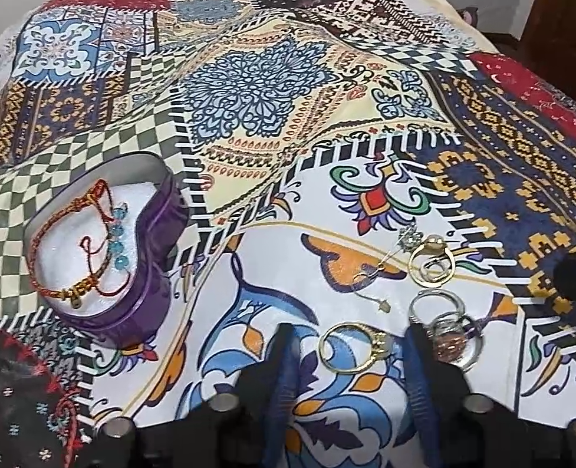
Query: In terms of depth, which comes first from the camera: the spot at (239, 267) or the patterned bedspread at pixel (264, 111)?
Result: Between the patterned bedspread at pixel (264, 111) and the spot at (239, 267), the nearer to the camera turns out to be the spot at (239, 267).
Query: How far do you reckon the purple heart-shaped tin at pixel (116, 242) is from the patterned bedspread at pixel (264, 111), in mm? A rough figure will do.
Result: As the crow flies, the purple heart-shaped tin at pixel (116, 242) to the patterned bedspread at pixel (264, 111) is 131 millimetres.
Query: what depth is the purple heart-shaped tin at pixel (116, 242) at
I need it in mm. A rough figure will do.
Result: Along the camera's viewing axis, the purple heart-shaped tin at pixel (116, 242) is 171 millimetres out.
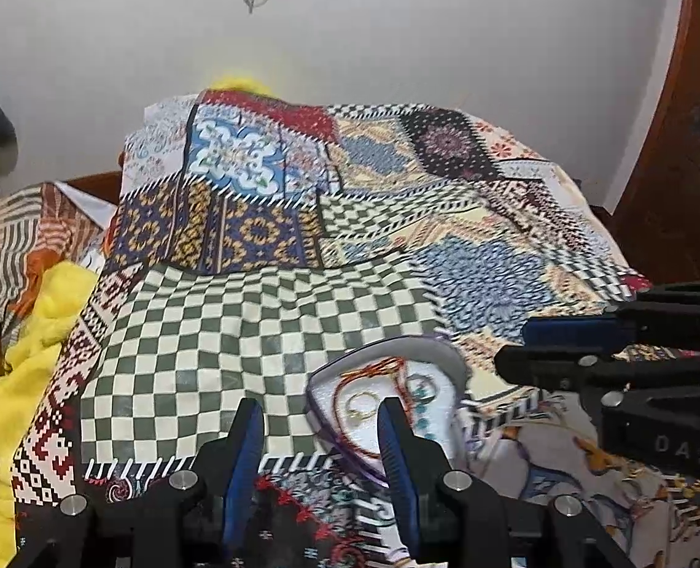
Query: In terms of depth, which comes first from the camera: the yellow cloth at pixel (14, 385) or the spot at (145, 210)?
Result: Between the spot at (145, 210) and the yellow cloth at pixel (14, 385), the nearer to the camera turns out to be the yellow cloth at pixel (14, 385).
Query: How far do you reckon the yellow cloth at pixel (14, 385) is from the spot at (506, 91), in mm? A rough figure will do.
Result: As the crow flies, the yellow cloth at pixel (14, 385) to the spot at (506, 91) is 1722 millimetres.
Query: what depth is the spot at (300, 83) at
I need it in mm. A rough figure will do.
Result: Along the camera's viewing axis, the spot at (300, 83) is 1188 millimetres out.
